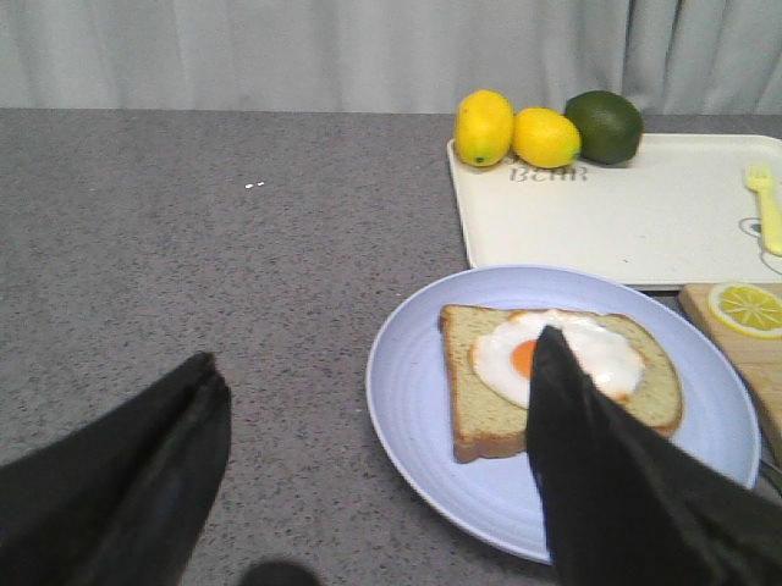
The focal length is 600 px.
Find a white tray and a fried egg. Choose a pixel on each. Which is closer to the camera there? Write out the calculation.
White tray: pixel (661, 222), depth ≈ 55.0 cm
Fried egg: pixel (501, 354), depth ≈ 37.1 cm
Depths: 37.1 < 55.0
Answer: fried egg
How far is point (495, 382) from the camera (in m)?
0.358
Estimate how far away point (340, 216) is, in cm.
55.3
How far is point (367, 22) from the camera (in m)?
0.672
